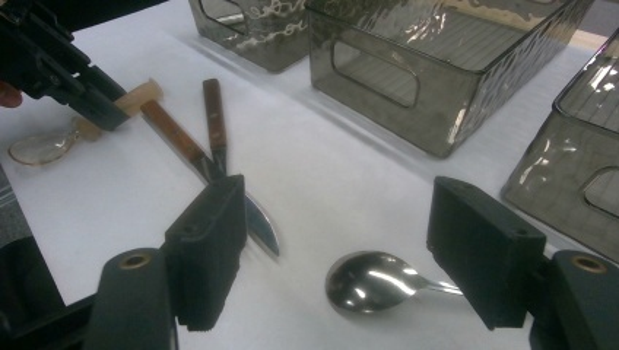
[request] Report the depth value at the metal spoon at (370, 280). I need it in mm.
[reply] I'd estimate 179 mm.
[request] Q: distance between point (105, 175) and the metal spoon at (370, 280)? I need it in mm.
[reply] 214 mm or so.
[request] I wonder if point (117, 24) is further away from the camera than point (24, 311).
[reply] Yes
